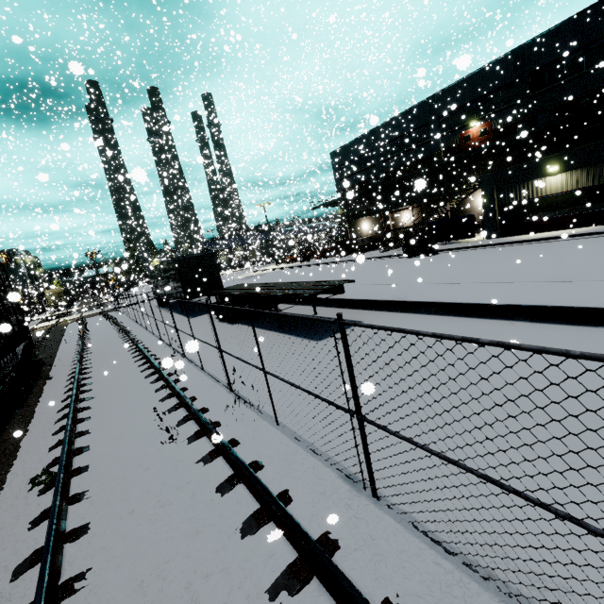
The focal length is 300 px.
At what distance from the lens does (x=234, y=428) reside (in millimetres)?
5109

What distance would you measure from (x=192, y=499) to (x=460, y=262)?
1826 centimetres

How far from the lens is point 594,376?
5.20 meters

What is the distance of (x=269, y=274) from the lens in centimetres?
4003

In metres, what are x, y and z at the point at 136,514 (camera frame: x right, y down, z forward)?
(-2.05, 2.64, 3.74)

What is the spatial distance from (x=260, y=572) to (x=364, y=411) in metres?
2.97

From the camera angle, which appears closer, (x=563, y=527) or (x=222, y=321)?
(x=563, y=527)

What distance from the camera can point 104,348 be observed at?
1404 centimetres

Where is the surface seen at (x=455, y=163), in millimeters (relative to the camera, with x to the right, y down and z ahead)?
(16210, -14614, 31922)

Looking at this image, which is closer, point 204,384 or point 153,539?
point 153,539

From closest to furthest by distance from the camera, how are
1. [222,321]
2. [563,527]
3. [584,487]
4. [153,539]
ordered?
[563,527] < [584,487] < [153,539] < [222,321]

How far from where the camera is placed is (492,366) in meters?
6.20

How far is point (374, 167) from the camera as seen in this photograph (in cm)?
4019

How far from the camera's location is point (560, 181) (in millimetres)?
19938

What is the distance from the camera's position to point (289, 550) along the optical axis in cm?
290

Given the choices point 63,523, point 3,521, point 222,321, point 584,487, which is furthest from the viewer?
point 222,321

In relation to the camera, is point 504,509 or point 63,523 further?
point 63,523

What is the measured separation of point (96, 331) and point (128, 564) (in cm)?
2050

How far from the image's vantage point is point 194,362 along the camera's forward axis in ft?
30.7

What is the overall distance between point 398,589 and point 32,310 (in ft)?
277

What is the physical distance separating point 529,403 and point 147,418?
7.03 metres

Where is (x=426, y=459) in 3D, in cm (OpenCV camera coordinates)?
(155, 196, 377)

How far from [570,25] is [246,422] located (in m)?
36.2
